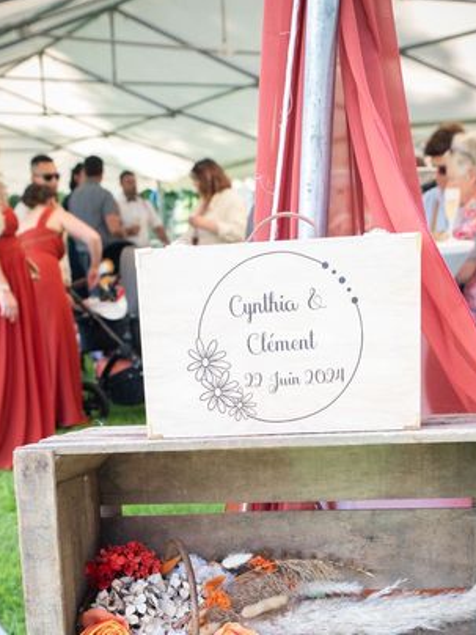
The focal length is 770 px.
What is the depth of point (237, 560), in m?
1.40
